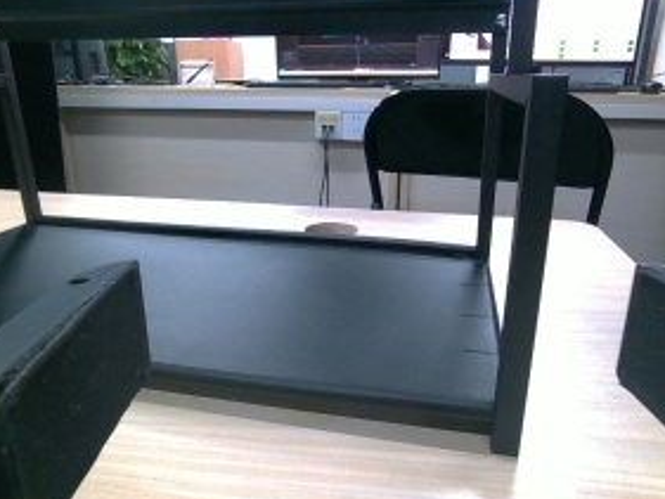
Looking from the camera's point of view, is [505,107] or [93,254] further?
[505,107]

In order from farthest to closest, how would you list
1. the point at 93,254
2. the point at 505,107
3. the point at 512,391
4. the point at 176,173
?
the point at 176,173
the point at 505,107
the point at 93,254
the point at 512,391

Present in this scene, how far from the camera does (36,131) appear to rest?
4.793 ft

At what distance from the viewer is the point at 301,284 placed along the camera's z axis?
0.383m

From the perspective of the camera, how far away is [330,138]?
1.663 metres

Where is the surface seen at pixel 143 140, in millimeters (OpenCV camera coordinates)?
(-665, -382, 1815)

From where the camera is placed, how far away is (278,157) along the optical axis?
1.725m

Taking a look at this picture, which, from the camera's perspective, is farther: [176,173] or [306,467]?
[176,173]

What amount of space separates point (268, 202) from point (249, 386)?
60.87 inches

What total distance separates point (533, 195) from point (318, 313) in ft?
0.611

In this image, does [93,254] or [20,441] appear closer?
[20,441]

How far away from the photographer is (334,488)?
0.212m

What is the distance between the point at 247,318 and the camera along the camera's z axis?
1.093 ft

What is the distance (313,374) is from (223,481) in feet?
0.241

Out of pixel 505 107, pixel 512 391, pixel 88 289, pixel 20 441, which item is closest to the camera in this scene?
pixel 20 441

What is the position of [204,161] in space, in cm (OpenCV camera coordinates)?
(-44.1, -30.3, 178.8)

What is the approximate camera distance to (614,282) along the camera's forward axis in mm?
436

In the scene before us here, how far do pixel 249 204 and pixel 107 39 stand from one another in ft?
1.009

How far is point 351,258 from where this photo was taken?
17.26 inches

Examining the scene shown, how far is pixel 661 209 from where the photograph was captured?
154.9 cm

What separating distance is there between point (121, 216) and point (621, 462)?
57.0 centimetres

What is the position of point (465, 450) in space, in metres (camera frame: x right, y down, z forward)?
(0.061, 0.092, 0.235)

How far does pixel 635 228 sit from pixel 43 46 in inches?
71.11
